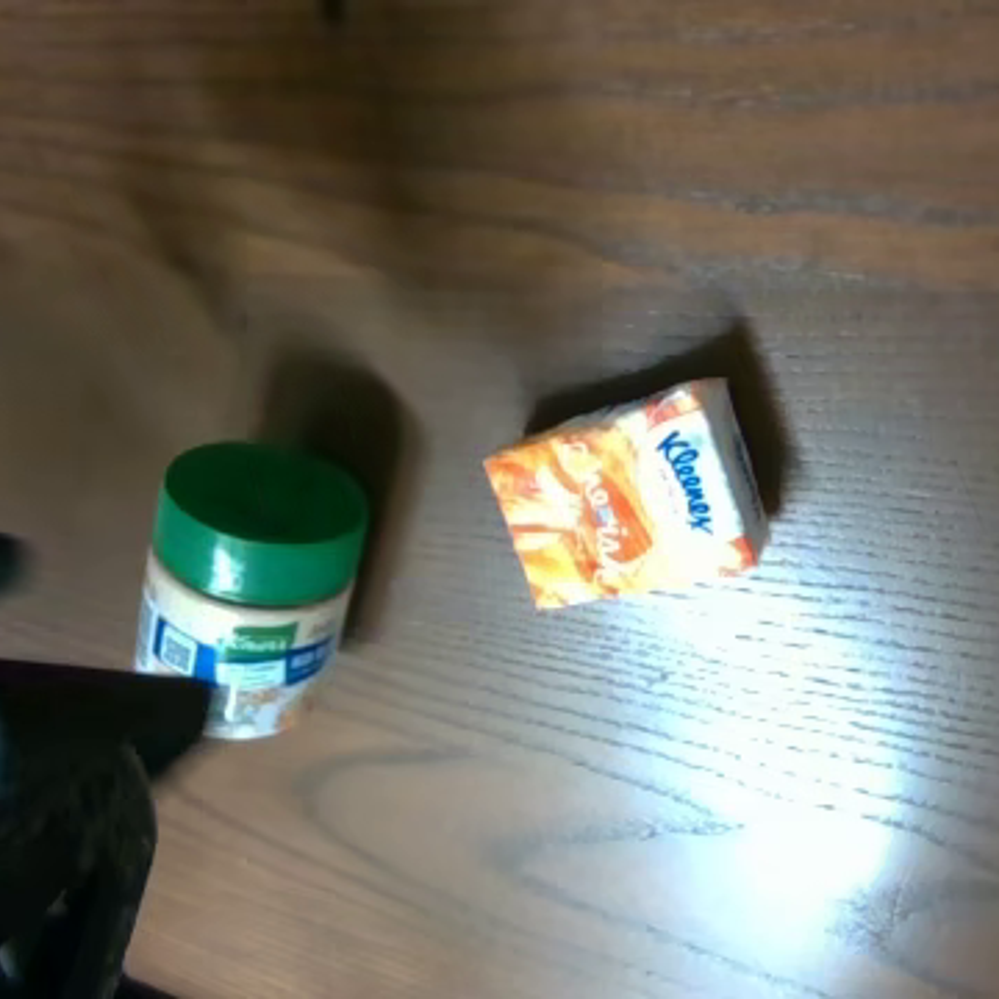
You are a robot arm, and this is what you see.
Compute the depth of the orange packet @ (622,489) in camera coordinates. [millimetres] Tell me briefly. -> Maybe 250 mm.
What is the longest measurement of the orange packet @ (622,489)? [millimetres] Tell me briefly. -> I make the orange packet @ (622,489) about 75 mm.
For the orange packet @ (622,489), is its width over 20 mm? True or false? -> true
